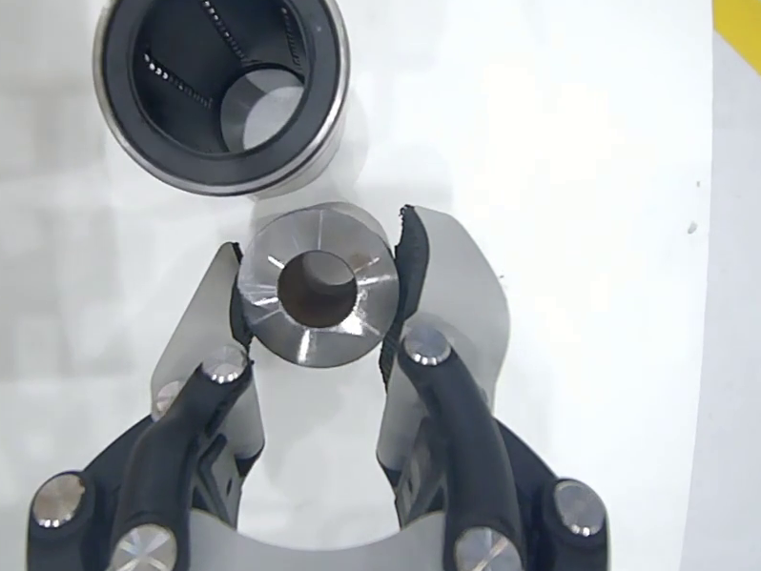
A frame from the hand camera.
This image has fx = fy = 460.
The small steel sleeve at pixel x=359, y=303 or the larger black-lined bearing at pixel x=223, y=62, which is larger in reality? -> the larger black-lined bearing
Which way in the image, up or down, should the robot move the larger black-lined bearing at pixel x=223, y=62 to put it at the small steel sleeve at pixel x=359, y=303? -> down
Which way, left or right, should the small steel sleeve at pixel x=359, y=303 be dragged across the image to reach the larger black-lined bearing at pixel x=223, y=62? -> left
